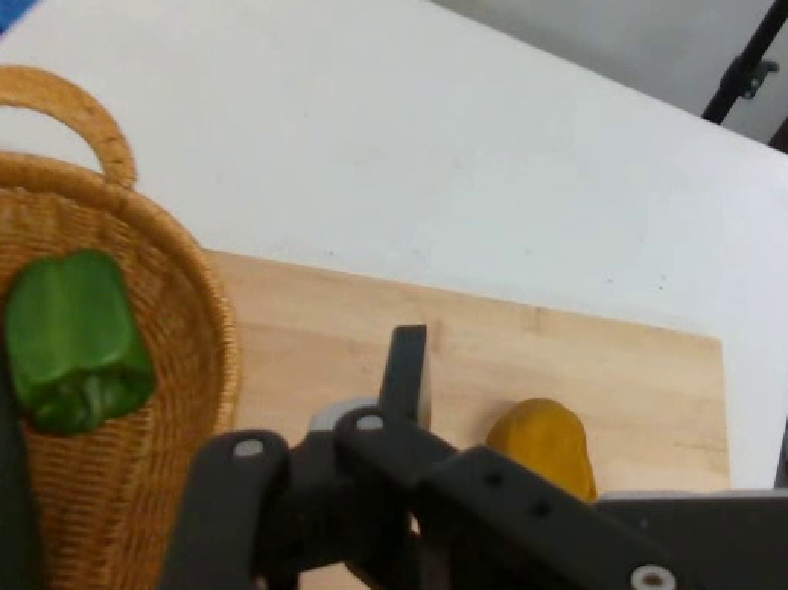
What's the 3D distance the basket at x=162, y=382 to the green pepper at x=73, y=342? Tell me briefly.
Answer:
0.068 meters
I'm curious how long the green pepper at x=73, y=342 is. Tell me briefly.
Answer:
About 0.090 meters, I think.
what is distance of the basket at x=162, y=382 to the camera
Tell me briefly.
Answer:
Roughly 0.507 meters from the viewpoint.
